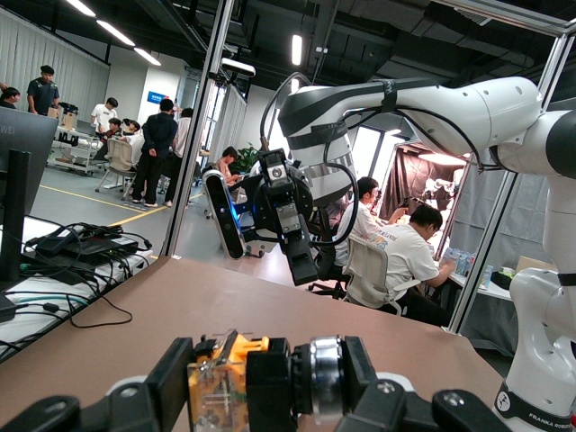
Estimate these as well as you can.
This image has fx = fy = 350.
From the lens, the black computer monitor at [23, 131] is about 37.5 inches away.
